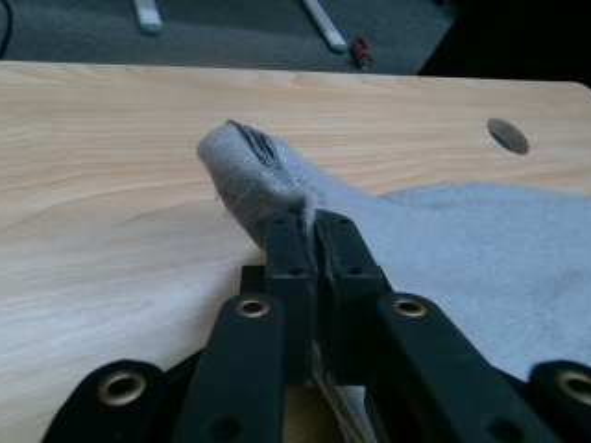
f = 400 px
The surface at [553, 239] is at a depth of 32 cm.
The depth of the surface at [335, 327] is 8 cm.
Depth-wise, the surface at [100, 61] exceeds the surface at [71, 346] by 97 cm.
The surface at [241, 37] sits 146 cm from the camera.
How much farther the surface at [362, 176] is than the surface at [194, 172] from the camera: 6 cm.
